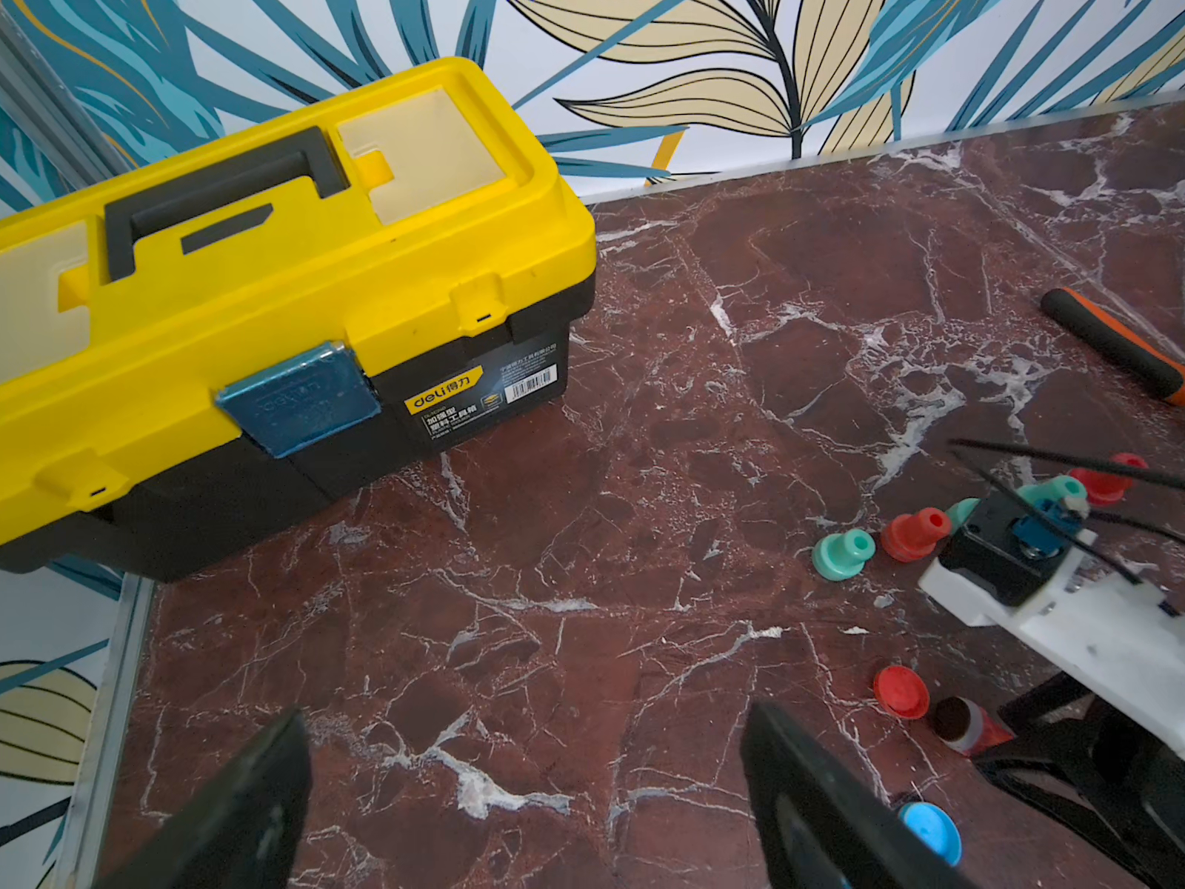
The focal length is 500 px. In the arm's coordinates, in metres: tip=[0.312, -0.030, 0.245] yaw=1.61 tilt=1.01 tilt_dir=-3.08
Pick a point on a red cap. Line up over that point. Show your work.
Red cap: pixel (900, 690)
Going straight down, the gripper lands at: (546, 748)
Gap right in the picture ~ 0.210 m
Gap up in the picture ~ 0.026 m
Picture right, in the arm's axes = (cos(yaw), sin(yaw)) = (cos(1.61), sin(1.61)) = (-0.039, 0.999)
Picture up, in the arm's axes = (-sin(yaw), cos(yaw)) = (-0.999, -0.039)
Move = gap right * picture right + gap up * picture up = 0.210 * (-0.039, 0.999) + 0.026 * (-0.999, -0.039) = (-0.034, 0.209) m
Goal = tip + move = (0.312, -0.030) + (-0.034, 0.209) = (0.278, 0.179) m
Distance to move = sqrt((-0.034)**2 + 0.209**2) = 0.212 m
Lined up to begin with (within 0.02 m)? 0.212 >= 0.02, so no
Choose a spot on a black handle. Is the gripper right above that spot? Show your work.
Black handle: pixel (189, 195)
Going straight down, the gripper lands at: (546, 748)
Gap right in the picture ~ -0.189 m
Gap up in the picture ~ 0.247 m
Picture right, in the arm's axes = (cos(yaw), sin(yaw)) = (cos(1.61), sin(1.61)) = (-0.039, 0.999)
Picture up, in the arm's axes = (-sin(yaw), cos(yaw)) = (-0.999, -0.039)
Move = gap right * picture right + gap up * picture up = -0.189 * (-0.039, 0.999) + 0.247 * (-0.999, -0.039) = (-0.239, -0.198) m
Goal = tip + move = (0.312, -0.030) + (-0.239, -0.198) = (0.073, -0.228) m
Distance to move = sqrt((-0.239)**2 + (-0.198)**2) = 0.310 m
Lined up (within 0.02 m)? 0.310 >= 0.02, so no
